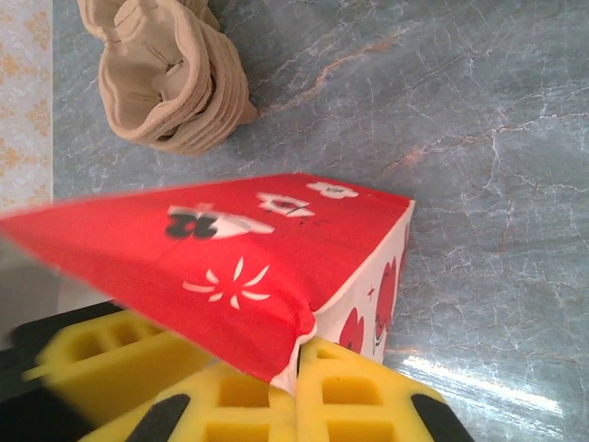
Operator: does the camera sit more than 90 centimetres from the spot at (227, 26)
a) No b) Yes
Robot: a)
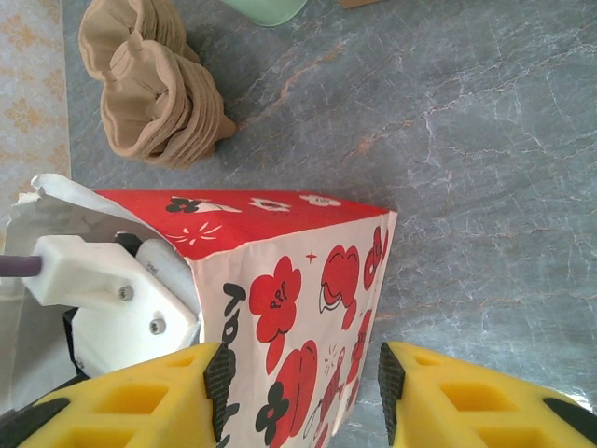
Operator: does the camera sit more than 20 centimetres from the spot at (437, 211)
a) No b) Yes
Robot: b)
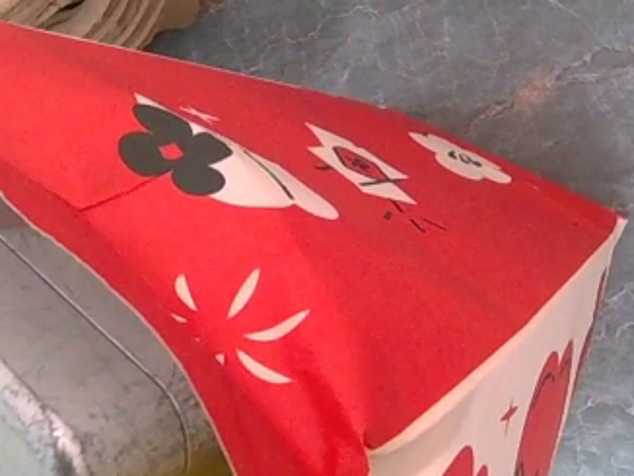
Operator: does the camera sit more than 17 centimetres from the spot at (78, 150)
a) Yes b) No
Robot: b)
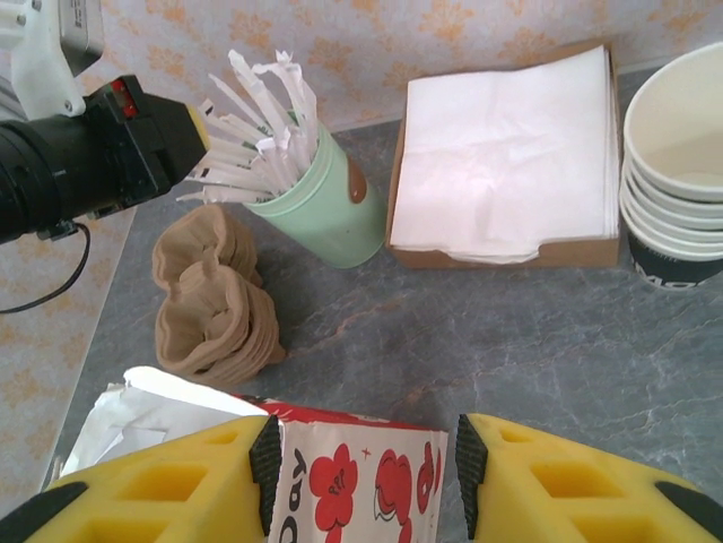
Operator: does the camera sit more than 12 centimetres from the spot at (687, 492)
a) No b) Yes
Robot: a)
